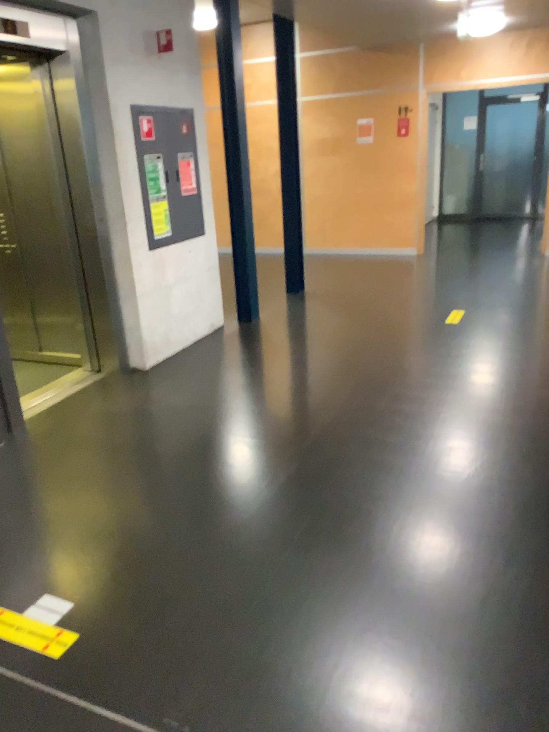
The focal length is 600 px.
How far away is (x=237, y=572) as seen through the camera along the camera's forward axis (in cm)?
223

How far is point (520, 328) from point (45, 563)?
3.79 meters

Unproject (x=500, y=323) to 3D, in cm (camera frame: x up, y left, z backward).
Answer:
(28, -183, -483)

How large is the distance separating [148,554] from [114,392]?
1873 millimetres

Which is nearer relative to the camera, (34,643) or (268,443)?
(34,643)

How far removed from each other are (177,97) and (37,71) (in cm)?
107

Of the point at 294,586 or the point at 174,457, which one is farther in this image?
the point at 174,457

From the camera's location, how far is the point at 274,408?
362 cm

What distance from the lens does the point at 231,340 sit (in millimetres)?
4906

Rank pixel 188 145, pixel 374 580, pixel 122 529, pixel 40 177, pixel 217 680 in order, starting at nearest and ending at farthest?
pixel 217 680 → pixel 374 580 → pixel 122 529 → pixel 40 177 → pixel 188 145

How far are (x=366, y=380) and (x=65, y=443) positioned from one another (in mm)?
1898

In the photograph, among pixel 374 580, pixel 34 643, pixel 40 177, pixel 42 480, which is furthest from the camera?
pixel 40 177

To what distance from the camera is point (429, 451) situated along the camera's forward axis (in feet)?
9.91

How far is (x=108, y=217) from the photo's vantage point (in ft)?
13.3

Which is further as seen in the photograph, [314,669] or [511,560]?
[511,560]

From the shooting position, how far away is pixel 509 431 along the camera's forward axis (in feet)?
10.4

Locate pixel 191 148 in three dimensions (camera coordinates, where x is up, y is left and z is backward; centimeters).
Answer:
(166, 65, -475)

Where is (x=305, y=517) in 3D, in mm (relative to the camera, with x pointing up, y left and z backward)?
(-675, -138, -2537)

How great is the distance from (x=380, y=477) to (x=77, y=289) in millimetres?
2577

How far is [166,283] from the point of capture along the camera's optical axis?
455 cm

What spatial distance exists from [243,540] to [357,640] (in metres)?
0.67

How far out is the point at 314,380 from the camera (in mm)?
4004

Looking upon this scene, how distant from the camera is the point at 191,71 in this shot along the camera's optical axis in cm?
464
